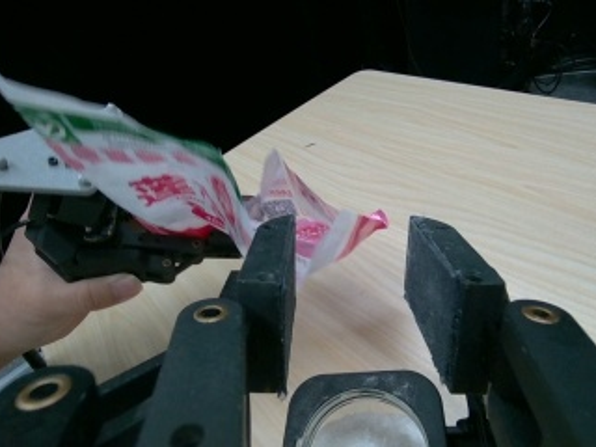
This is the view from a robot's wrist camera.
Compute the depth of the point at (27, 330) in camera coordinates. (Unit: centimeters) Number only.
26.6
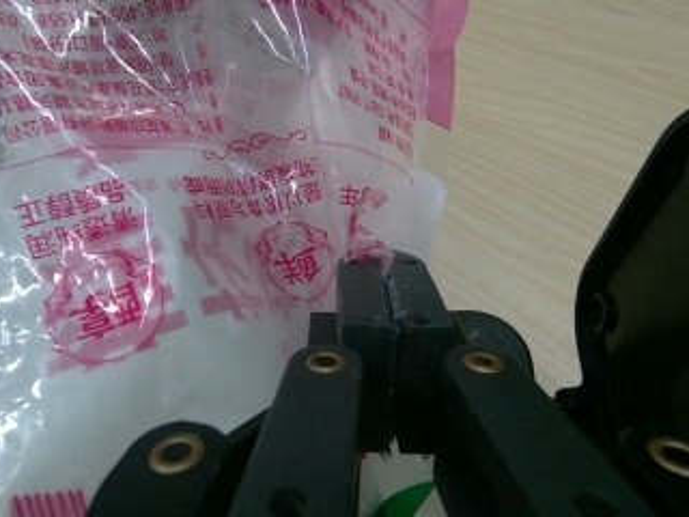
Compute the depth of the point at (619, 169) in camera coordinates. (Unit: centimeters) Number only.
26.8
